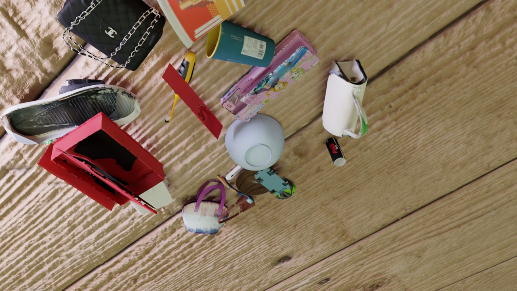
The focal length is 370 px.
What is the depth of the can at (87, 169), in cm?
88.2
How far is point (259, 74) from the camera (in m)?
0.766
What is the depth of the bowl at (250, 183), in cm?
101.9
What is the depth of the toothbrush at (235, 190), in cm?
103.5
